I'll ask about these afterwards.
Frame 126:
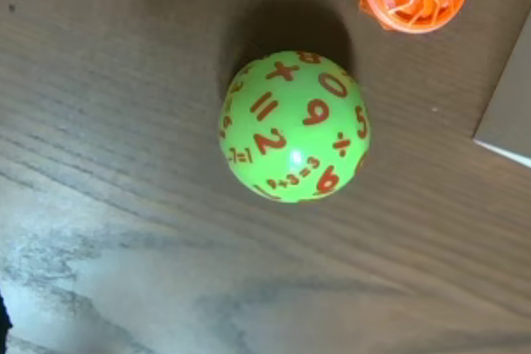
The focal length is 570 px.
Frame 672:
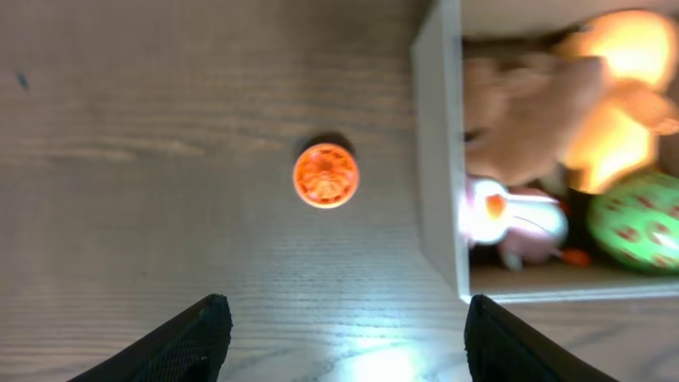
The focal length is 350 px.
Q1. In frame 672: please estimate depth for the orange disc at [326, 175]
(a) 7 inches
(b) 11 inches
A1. (b) 11 inches

